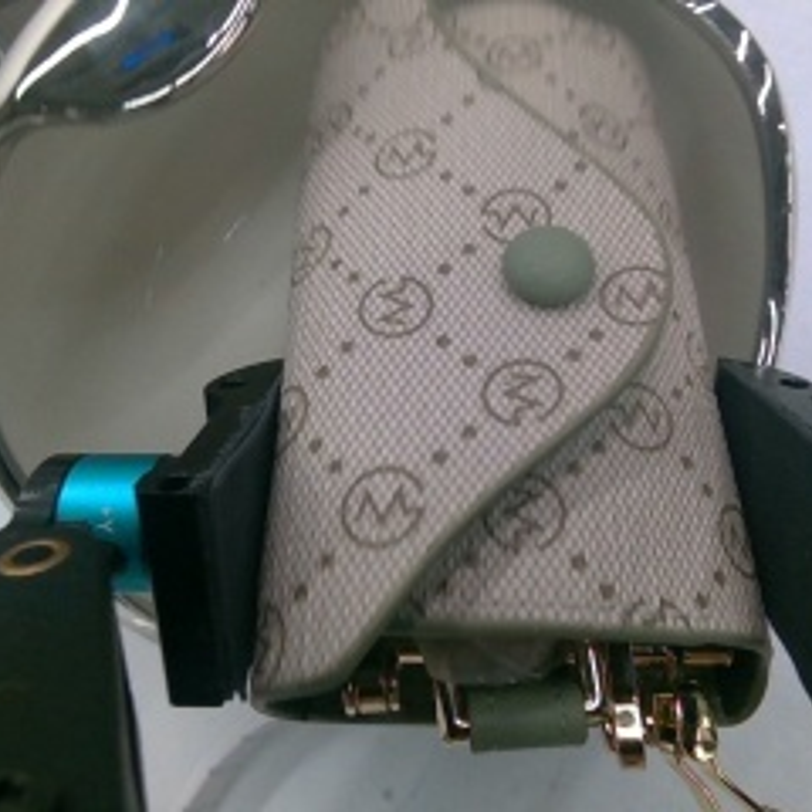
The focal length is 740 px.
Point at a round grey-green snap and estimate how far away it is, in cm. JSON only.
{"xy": [546, 268], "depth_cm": 9.1}
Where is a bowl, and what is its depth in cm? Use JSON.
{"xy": [62, 319], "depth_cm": 11.3}
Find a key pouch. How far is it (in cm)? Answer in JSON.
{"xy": [502, 421], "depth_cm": 8.5}
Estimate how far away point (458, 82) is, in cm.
10.7
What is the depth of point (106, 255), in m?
0.12
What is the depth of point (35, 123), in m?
0.10
